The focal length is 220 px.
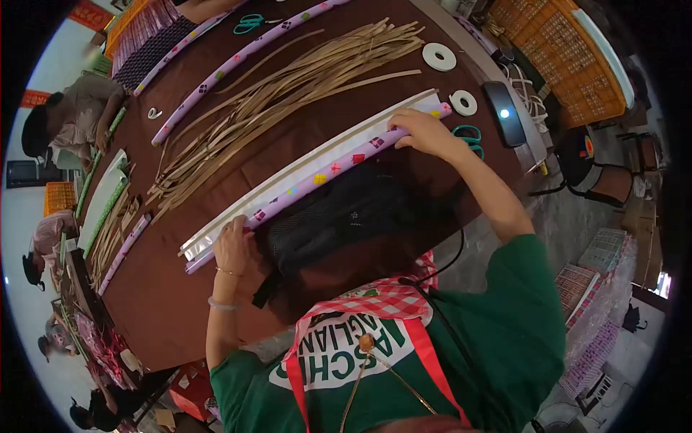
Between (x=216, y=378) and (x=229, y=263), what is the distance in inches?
8.76

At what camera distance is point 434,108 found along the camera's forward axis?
1.225ft

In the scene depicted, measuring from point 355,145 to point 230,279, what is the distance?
0.345 m

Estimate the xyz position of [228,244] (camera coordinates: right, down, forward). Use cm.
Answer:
(-20.2, 4.3, 36.4)

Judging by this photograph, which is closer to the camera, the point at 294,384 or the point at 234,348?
the point at 294,384

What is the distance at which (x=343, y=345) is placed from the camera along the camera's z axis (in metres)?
0.252

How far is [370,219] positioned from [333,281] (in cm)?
14.3

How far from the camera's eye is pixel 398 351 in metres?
0.209

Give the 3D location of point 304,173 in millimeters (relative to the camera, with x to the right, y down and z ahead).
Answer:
(-68, -93, 426)

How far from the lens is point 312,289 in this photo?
0.434 meters

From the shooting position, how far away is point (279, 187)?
1.425 ft

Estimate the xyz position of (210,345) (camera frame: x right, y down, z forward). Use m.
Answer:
(-0.237, 0.231, 0.310)

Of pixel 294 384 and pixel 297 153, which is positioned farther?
pixel 297 153

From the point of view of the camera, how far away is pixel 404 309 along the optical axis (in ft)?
0.795

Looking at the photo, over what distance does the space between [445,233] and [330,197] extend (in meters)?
0.249

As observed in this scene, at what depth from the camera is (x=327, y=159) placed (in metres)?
0.420

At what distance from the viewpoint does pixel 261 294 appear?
1.398 ft

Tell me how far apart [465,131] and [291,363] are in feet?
1.690

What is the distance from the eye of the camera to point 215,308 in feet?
1.110

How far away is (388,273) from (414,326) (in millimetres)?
235
